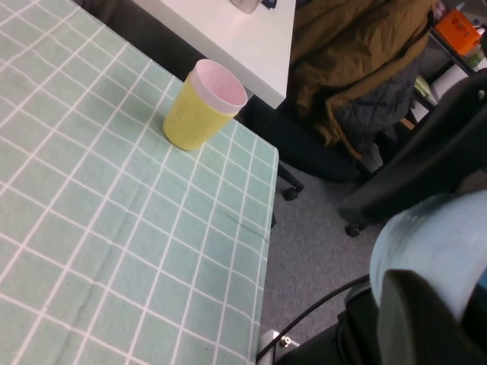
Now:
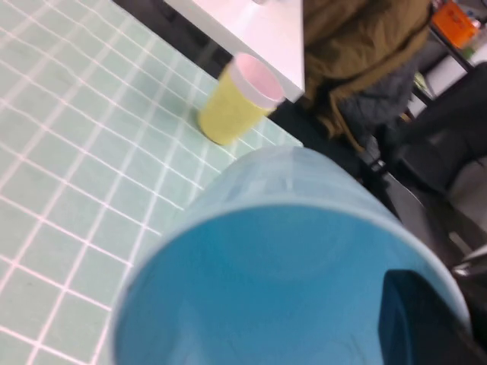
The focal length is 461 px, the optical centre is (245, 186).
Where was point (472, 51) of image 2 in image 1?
[479, 59]
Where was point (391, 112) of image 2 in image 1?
[389, 119]
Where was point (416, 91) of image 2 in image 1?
[420, 98]
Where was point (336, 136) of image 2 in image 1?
[332, 143]
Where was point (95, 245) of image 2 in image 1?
[33, 248]
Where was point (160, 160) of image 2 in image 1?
[115, 165]
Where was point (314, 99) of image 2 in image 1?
[310, 107]
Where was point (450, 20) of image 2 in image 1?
[454, 28]
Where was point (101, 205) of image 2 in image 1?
[45, 209]
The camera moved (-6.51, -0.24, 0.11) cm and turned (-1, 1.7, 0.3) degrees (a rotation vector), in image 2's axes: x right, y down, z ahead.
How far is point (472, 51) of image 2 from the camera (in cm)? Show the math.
Match in image 1: (479, 59)
Lens distortion: small
Corrected for the turn = (479, 59) rotated by (1, -1.7, -0.3) degrees = (462, 51)
Parallax in x = 462 - 472 = -10 px
Pixels from centre = 462 - 245 = 217 px
Depth = (focal length * move right - pixels from centre * move ahead) / parallax = (461 * (-6.51) - 217 * 0.11) / (-10) = (-3001.11 - 23.87) / (-10) = -3024.98 / (-10) = 302.5 cm
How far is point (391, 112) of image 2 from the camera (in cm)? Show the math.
Match in image 1: (389, 119)
Lens distortion: small
Corrected for the turn = (389, 119) rotated by (1, -1.7, -0.3) degrees = (374, 111)
Parallax in x = 374 - 391 = -17 px
Pixels from centre = 374 - 245 = 129 px
Depth = (focal length * move right - pixels from centre * move ahead) / parallax = (461 * (-6.51) - 129 * 0.11) / (-17) = (-3001.11 - 14.19) / (-17) = -3015.3 / (-17) = 177.4 cm
